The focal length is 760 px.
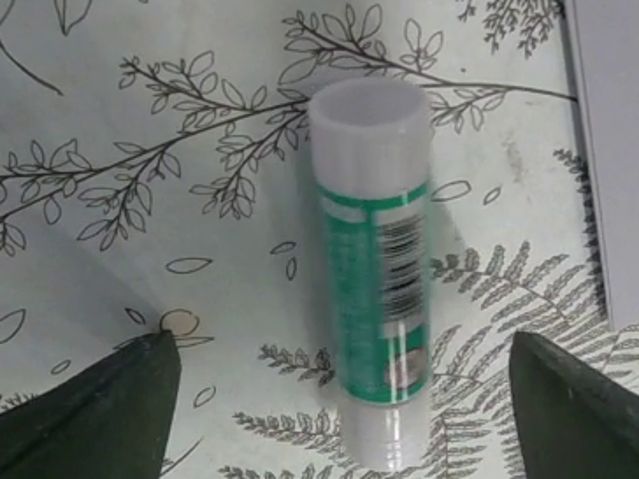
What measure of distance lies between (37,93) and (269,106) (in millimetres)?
36

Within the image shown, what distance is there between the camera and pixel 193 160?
13.0 cm

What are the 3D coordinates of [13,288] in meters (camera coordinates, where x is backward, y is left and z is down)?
(-0.136, 0.055, 0.009)

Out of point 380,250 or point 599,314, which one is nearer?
point 380,250

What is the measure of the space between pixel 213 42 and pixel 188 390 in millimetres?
75

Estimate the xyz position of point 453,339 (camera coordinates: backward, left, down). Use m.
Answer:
(-0.169, -0.030, 0.022)

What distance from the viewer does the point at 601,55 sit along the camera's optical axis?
0.135 meters

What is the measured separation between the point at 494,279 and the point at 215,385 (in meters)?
0.063

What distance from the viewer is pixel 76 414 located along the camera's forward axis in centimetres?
9.8

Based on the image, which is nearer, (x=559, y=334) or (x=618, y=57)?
(x=618, y=57)

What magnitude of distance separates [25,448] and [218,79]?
64mm

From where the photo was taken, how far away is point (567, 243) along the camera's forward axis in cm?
16.0

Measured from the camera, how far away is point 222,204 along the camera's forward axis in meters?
0.136

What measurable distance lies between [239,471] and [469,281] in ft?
0.231

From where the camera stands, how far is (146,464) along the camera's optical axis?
129 mm

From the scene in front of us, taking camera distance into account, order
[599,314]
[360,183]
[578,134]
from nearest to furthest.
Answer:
[360,183] → [578,134] → [599,314]

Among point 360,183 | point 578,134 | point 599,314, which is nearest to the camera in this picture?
point 360,183

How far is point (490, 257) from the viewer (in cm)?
15.7

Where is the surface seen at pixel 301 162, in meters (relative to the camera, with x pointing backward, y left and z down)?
(-0.134, 0.003, -0.014)

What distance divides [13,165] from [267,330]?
0.192 feet

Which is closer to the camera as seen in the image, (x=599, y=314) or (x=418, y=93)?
(x=418, y=93)

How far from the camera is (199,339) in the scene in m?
0.152

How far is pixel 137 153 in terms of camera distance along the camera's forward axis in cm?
12.7
